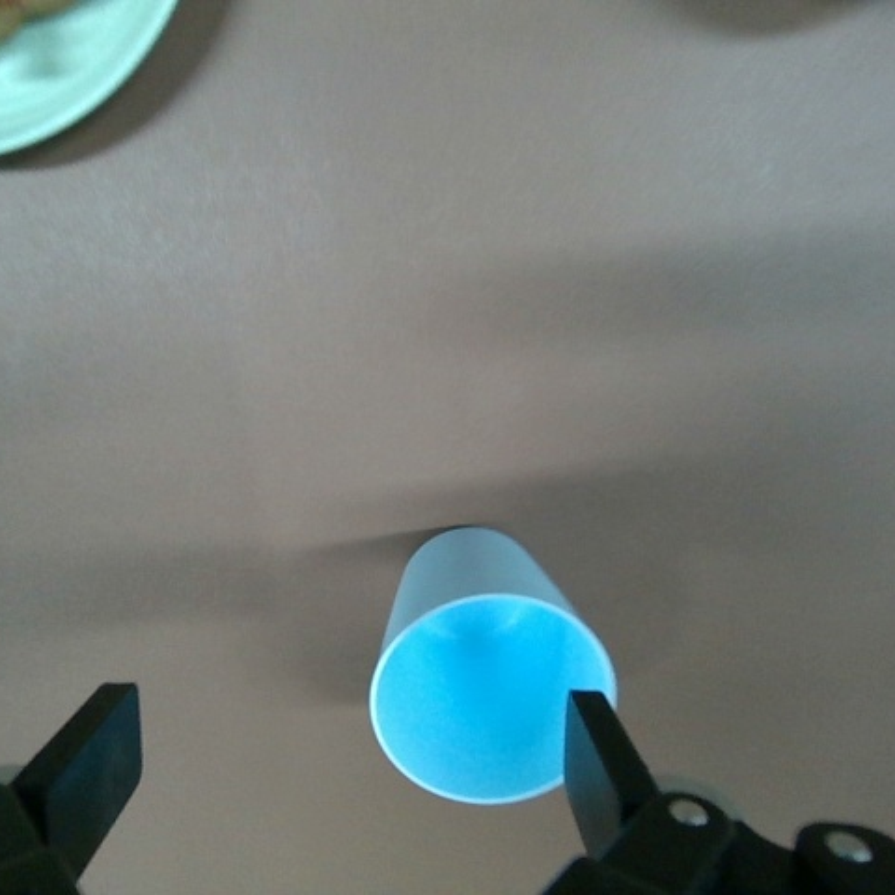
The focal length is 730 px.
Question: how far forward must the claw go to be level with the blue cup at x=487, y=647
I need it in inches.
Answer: 5.6 inches.

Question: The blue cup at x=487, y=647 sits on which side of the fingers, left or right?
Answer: Right.

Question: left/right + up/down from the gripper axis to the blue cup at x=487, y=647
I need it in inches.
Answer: 1.9 inches to the right, 1.3 inches down.

